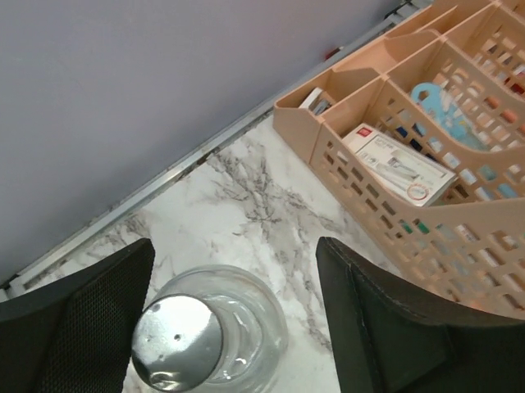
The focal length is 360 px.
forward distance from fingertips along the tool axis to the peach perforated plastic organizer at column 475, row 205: 0.055 m.
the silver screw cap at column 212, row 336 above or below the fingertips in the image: Below.
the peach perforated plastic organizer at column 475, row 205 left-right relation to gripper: Right.
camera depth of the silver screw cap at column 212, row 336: 0.123 m.
